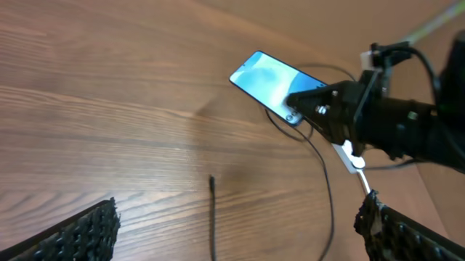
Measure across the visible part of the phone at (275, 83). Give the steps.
Actual size ≈ 7.3 cm
Edges: (262, 104), (288, 65)
Size in pixels = √((288 − 262)² + (104 − 65)²) = 47 px
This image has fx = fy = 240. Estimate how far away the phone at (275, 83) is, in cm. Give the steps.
Depth = focal length × actual size / size in pixels = 240 × 7.3 / 47 = 37.3 cm
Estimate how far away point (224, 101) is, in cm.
54.5
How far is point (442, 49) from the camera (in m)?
0.839
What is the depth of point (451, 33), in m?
0.820
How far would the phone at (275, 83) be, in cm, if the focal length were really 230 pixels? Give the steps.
Depth = focal length × actual size / size in pixels = 230 × 7.3 / 47 = 35.7 cm
